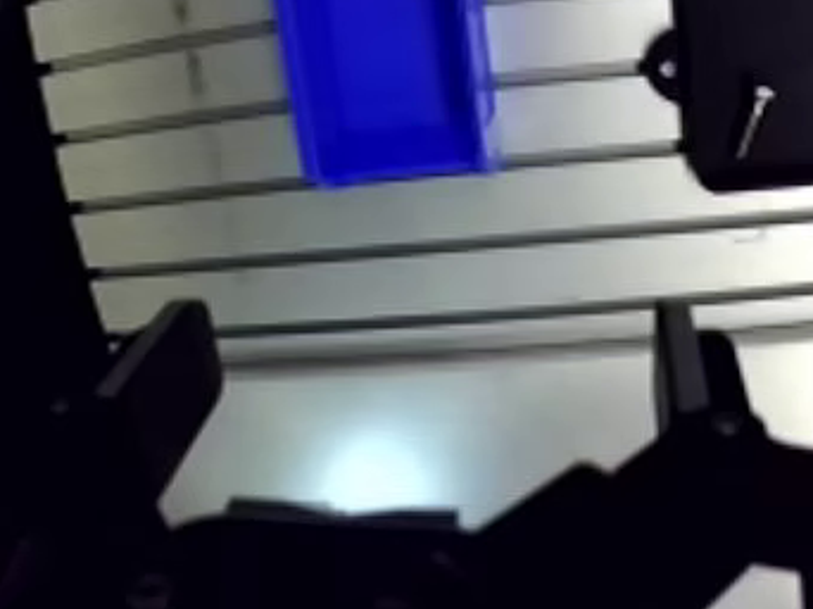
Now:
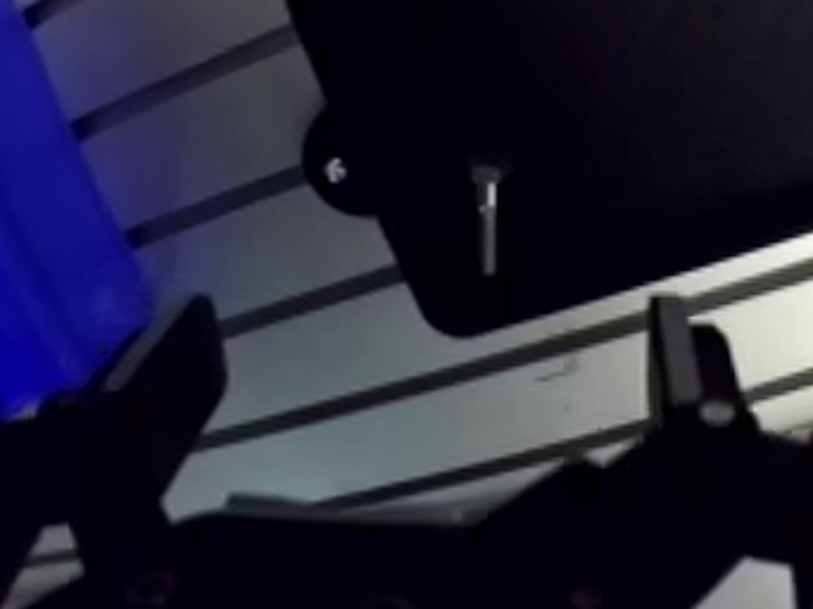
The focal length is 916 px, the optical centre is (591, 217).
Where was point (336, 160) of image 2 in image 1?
[669, 63]
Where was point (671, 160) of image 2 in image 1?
out of view
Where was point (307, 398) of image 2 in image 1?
[578, 222]
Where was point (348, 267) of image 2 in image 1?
[648, 134]
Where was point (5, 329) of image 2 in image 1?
[352, 124]
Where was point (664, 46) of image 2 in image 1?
out of view
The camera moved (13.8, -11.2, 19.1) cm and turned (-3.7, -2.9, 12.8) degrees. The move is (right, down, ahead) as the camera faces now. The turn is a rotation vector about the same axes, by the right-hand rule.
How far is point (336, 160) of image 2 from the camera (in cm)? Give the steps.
In image 1: (669, 63)
Lens distortion: too large to triangulate
Depth ≈ 31.8 cm
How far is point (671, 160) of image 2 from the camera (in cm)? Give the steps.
In image 1: out of view, so can't triangulate
Depth ≈ 32.6 cm
